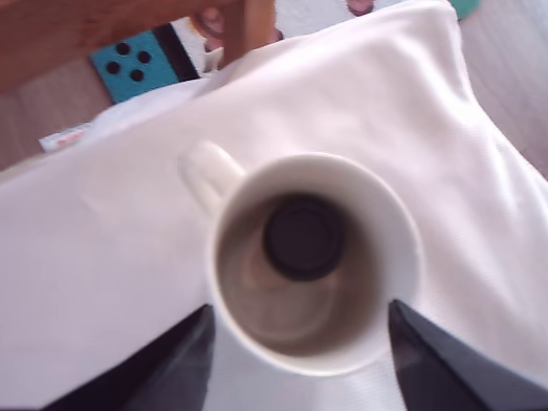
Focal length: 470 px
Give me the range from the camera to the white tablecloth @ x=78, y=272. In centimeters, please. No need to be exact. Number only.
23
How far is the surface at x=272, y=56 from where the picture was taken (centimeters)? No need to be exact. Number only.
29
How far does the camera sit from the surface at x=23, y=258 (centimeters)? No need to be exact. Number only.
23
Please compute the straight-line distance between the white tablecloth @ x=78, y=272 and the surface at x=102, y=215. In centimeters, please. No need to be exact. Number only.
3
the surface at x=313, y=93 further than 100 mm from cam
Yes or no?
Yes.
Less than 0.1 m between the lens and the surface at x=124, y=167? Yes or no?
No.
